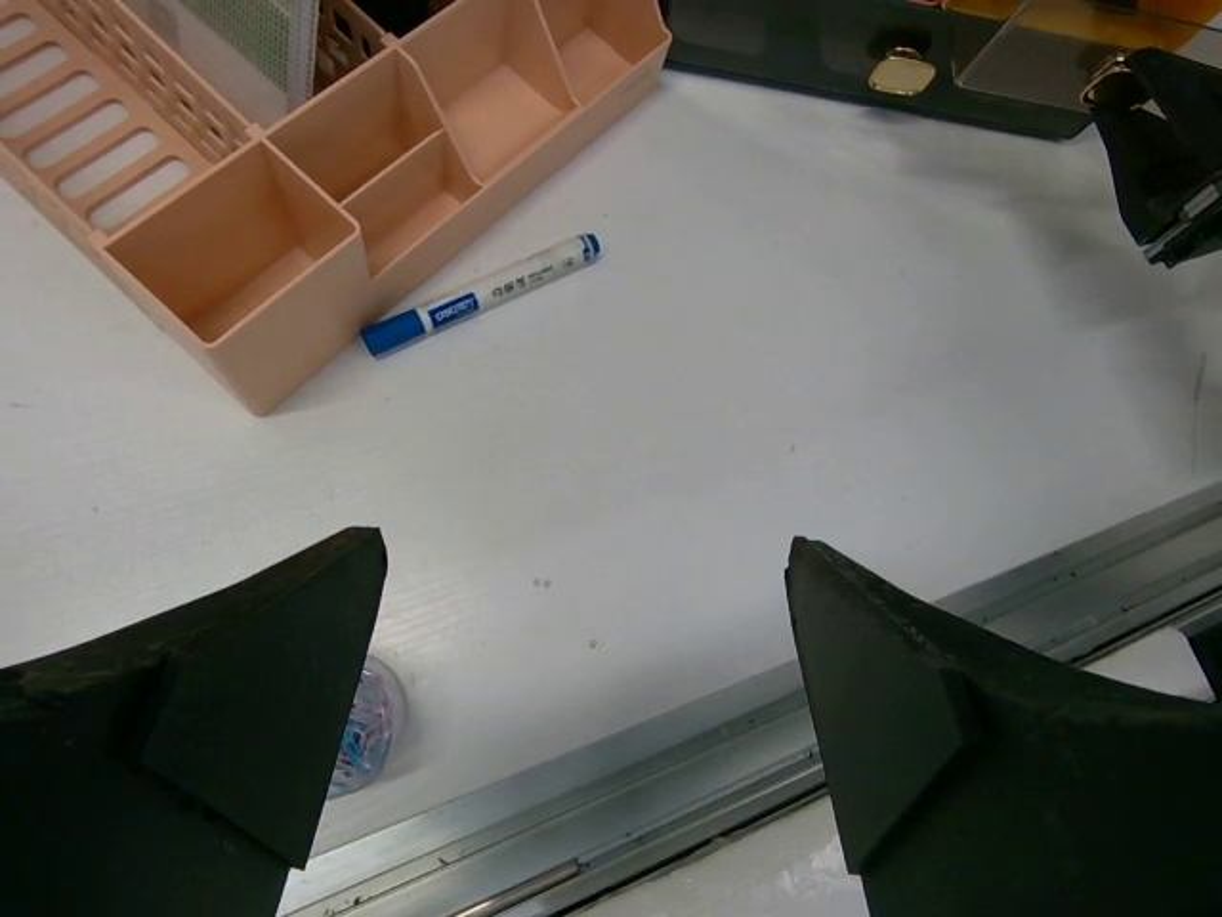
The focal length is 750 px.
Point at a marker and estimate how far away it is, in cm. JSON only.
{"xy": [575, 253], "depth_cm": 42.6}
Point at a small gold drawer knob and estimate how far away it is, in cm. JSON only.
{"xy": [902, 75], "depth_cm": 47.5}
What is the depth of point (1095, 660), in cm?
44.2
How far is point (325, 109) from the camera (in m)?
0.34
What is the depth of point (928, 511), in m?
0.44
